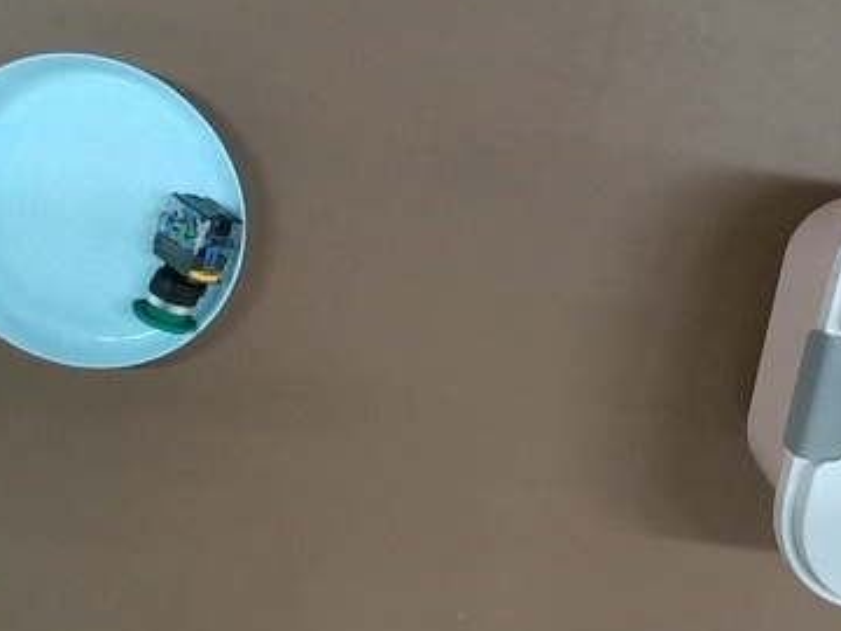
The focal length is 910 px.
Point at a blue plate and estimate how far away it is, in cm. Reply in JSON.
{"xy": [57, 160], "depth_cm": 53.8}
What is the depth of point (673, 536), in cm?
63.8
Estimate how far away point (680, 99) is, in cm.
55.9
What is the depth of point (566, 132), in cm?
55.9
